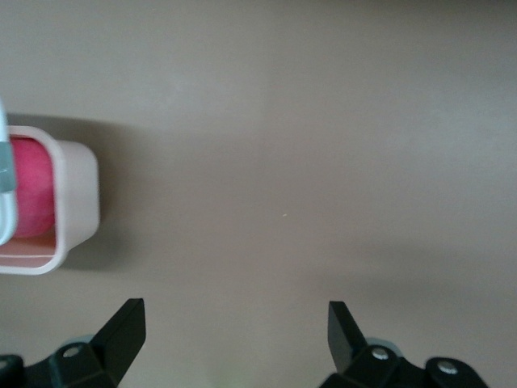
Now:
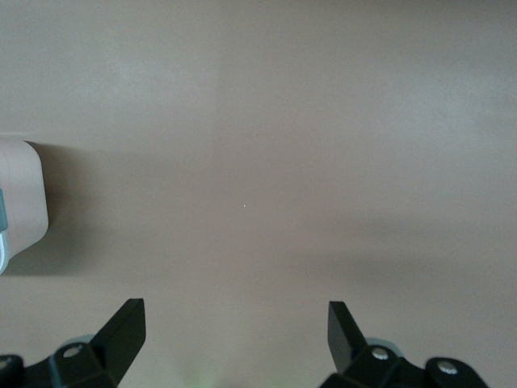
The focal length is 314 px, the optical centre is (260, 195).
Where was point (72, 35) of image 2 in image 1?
[135, 50]
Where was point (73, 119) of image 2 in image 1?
[130, 126]
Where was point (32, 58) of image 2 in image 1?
[98, 70]
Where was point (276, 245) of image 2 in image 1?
[314, 255]
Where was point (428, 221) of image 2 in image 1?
[470, 239]
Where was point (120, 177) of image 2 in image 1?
[168, 181]
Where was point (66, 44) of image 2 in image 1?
[129, 58]
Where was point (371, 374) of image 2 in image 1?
on the gripper
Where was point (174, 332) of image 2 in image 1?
[209, 335]
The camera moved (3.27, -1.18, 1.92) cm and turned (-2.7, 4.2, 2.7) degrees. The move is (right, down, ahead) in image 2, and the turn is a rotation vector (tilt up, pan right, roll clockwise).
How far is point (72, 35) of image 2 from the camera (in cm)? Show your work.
Same point in image 1: (135, 50)
Lens distortion: small
Without the rotation = (135, 50) rotated by (2.7, -4.2, -2.7) degrees = (97, 33)
Shift in x = 97 - 72 = 25 px
Pixels from centre = 97 - 260 = -163 px
Depth = (focal length · move right - pixels from centre · move ahead) / shift = (314 · 3.27 - (-163) · 1.92) / 25 = (1026.78 - (-312.96)) / 25 = 1339.74 / 25 = 53.6 cm
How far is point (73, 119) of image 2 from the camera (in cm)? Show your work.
Same point in image 1: (130, 126)
Lens distortion: small
Without the rotation = (130, 126) rotated by (2.7, -4.2, -2.7) degrees = (97, 115)
Shift in x = 97 - 73 = 24 px
Pixels from centre = 97 - 260 = -163 px
Depth = (focal length · move right - pixels from centre · move ahead) / shift = (314 · 3.27 - (-163) · 1.92) / 24 = (1026.78 - (-312.96)) / 24 = 1339.74 / 24 = 55.8 cm
